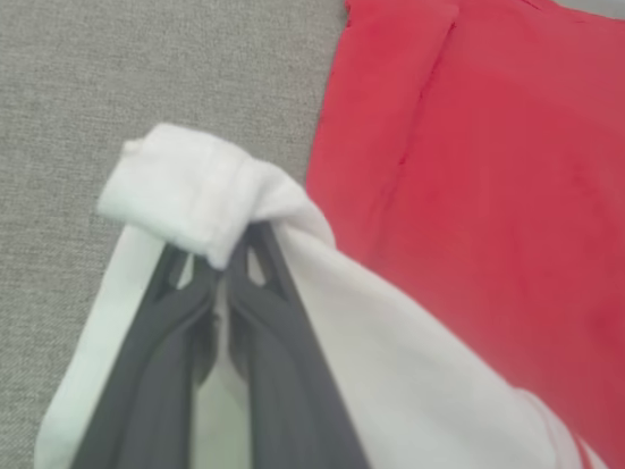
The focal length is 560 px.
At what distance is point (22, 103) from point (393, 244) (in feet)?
0.512

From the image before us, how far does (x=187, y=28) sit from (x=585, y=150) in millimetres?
203

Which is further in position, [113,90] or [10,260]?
[113,90]

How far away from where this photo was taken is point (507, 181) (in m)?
0.254

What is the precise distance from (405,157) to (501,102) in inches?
3.05

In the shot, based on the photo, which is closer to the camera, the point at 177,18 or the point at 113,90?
the point at 113,90

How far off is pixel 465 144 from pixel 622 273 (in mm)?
81

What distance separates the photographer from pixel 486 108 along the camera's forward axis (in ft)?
0.925

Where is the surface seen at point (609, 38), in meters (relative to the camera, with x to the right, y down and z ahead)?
(0.190, -0.126, 0.364)

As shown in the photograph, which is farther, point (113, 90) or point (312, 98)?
point (312, 98)

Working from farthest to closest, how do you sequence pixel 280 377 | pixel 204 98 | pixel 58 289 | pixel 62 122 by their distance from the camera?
pixel 204 98, pixel 62 122, pixel 58 289, pixel 280 377

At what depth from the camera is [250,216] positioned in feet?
0.297

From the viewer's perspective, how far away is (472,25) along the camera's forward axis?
12.99 inches

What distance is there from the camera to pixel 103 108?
0.218m

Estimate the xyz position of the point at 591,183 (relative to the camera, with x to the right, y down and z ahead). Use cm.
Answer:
(12.7, -2.4, 26.7)

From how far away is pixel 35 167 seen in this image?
193 millimetres

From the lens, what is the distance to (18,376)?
0.155 meters

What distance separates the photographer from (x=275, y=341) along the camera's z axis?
74 millimetres

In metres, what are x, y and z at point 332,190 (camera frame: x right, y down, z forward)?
(0.008, -0.018, 0.217)

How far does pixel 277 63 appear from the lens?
26.5cm

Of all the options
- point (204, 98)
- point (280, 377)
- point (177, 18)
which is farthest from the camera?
point (177, 18)

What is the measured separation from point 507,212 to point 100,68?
0.185 m

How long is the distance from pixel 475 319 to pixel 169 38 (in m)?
0.183
